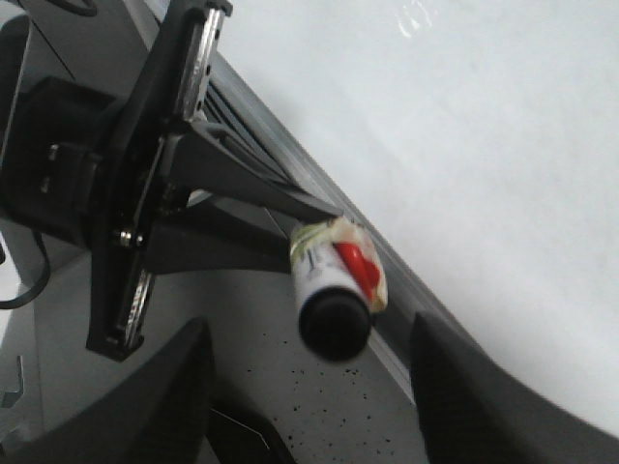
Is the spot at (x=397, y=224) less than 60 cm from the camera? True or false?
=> True
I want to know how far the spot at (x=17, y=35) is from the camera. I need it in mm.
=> Approx. 143 mm
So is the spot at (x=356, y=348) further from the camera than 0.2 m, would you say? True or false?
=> False
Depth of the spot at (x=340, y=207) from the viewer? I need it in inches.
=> Approx. 11.0 in
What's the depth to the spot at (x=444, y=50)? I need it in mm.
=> Approx. 232 mm
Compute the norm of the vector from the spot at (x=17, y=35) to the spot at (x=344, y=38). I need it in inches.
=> Approx. 6.8 in
